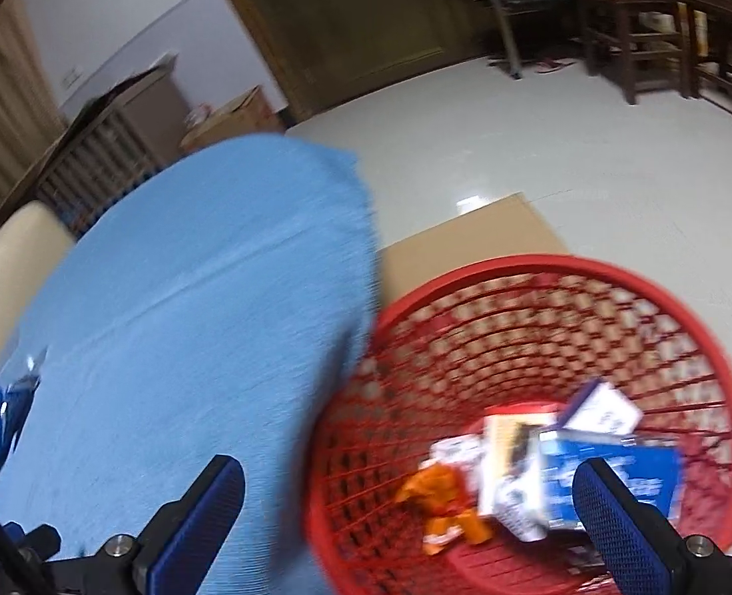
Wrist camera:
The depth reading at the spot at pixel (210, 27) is 1.90m.
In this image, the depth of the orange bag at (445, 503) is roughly 0.25m.
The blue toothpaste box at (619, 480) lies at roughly 0.08m from the camera.
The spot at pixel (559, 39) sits 1.93m from the camera.
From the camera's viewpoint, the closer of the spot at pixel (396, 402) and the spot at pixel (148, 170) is the spot at pixel (396, 402).
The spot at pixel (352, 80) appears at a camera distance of 2.28m.
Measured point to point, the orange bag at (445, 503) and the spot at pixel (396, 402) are 0.08m apart.
